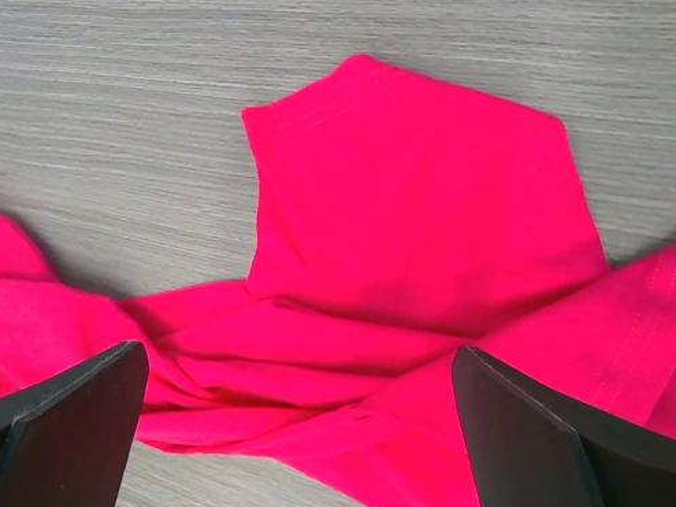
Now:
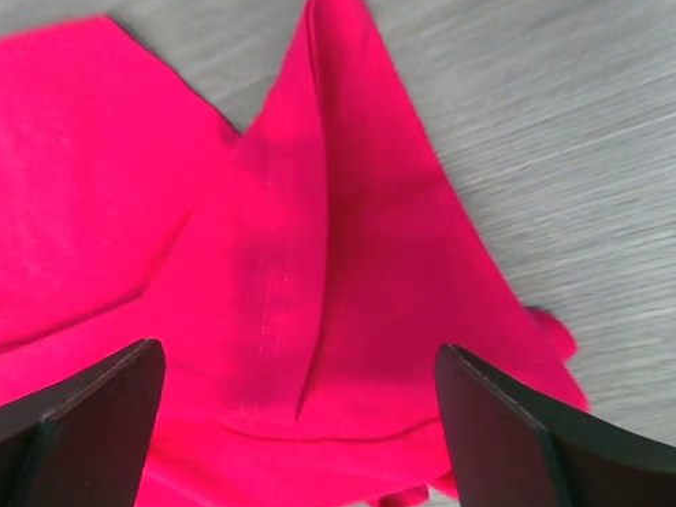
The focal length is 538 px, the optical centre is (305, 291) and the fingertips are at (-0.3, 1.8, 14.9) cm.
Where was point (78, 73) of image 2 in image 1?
[504, 144]
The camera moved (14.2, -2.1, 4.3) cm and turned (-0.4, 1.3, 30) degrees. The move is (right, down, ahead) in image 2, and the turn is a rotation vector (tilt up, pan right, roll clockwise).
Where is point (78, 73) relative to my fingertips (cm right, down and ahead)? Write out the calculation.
Same point in image 1: (504, 144)
Lens distortion: small
With the camera's turn undone = (504, 144) rotated by (0.4, -1.3, -30) degrees = (391, 65)
Disparity in x = 391 - 78 = 313 px
Pixels from centre = 391 - 305 = 86 px
Depth = (focal length * move right - pixels from centre * move ahead) / disparity = (538 * 14.2 - 86 * 4.3) / 313 = (7639.6 - 369.8) / 313 = 7269.8 / 313 = 23.2 cm
Right of the camera = (x - centre x) * depth / focal length = (78 - 305) * 23.2 / 538 = -9.8 cm
Down from the camera = (y - centre y) * depth / focal length = (73 - 291) * 23.2 / 538 = -9.4 cm
From the fingertips = (right, down, depth) - fingertips = (-9.8, -9.4, 23.2) - (-0.3, 1.8, 14.9) = (-9.5, -11.2, 8.3) cm
Is that point where the fingertips would close? no
